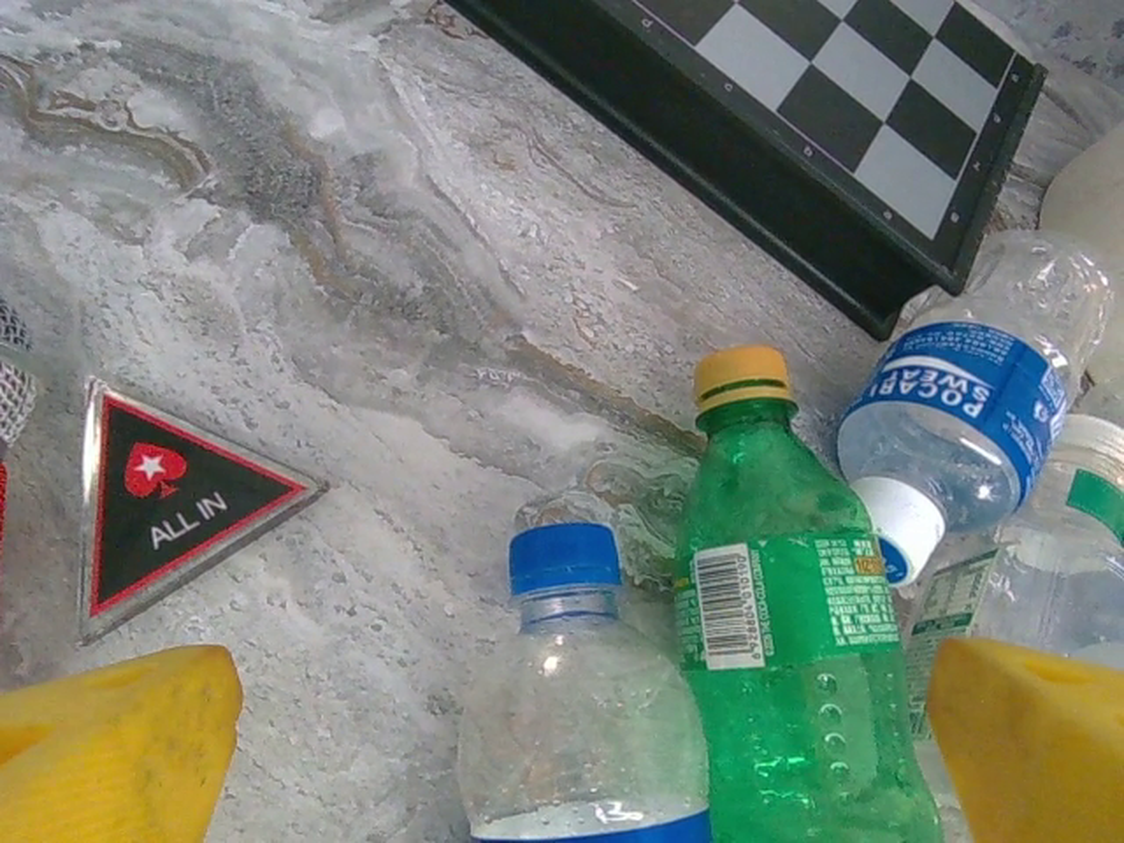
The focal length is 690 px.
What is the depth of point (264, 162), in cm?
23.3
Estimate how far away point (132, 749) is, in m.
0.073
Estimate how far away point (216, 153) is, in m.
0.229
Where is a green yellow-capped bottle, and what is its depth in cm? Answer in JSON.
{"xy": [792, 617], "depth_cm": 17.3}
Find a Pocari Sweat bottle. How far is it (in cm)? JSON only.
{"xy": [958, 413], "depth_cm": 21.3}
